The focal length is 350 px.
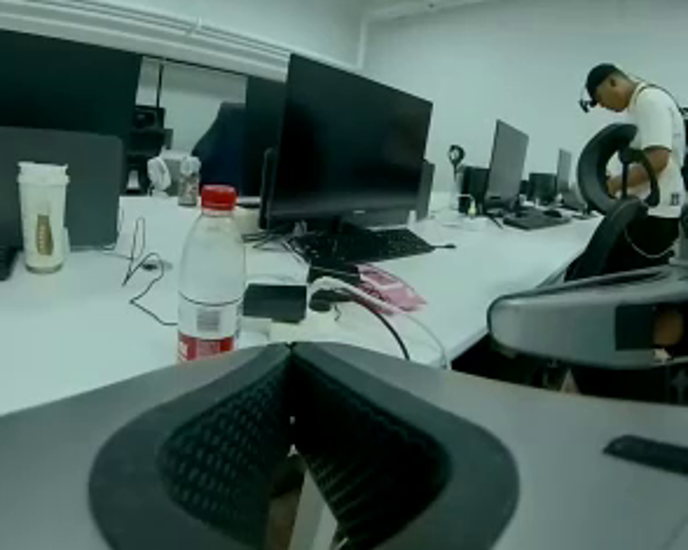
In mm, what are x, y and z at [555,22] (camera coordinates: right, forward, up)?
(2187, 2688, 2272)

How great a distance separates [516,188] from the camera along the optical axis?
6.378 ft

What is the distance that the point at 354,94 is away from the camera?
814mm

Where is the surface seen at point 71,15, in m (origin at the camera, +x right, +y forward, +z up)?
(-2.218, 1.828, 2.042)

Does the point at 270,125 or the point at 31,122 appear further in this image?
the point at 270,125

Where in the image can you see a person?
(663, 125)

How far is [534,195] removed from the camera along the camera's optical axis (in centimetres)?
264.7

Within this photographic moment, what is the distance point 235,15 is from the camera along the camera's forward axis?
2.870 metres

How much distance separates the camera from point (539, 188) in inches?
103.78

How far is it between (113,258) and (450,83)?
3932mm

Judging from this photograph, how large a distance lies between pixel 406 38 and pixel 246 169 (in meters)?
3.875

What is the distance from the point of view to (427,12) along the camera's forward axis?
3.485 metres

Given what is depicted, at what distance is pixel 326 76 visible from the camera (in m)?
0.728

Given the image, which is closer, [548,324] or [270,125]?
[548,324]

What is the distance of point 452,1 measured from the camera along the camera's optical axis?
3123 millimetres

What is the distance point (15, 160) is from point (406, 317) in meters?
0.794

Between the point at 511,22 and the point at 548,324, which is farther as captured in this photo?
the point at 511,22

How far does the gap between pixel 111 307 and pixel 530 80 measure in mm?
3875
